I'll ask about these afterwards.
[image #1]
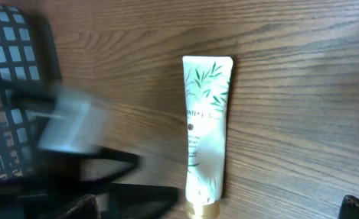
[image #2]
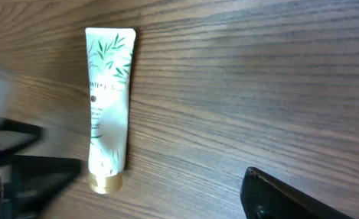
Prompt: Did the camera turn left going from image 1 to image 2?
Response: No

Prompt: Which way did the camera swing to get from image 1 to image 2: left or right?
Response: Right

